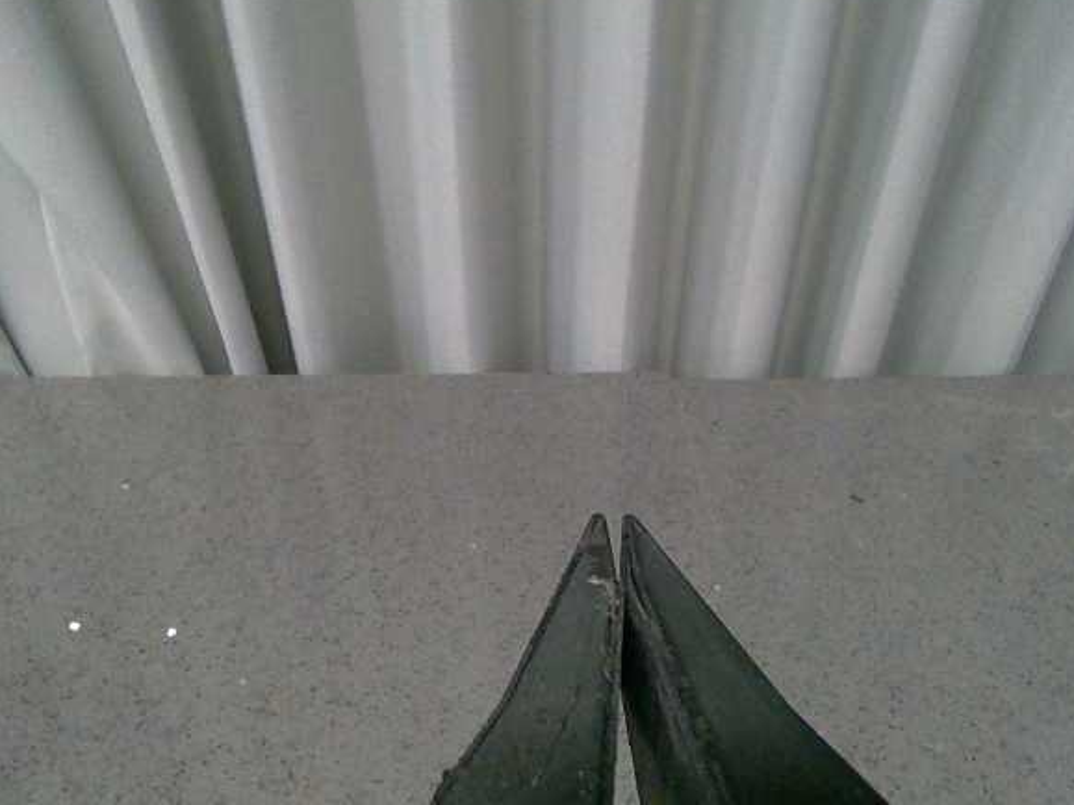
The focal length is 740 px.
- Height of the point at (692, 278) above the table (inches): 2.7
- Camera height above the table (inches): 13.6
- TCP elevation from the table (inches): 10.8
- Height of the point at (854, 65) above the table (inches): 9.7
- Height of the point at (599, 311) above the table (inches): 2.1
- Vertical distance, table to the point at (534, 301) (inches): 1.7
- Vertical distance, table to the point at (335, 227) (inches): 4.8
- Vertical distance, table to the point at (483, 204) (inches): 5.7
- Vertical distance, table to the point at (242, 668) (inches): 0.0
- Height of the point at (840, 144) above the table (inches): 7.4
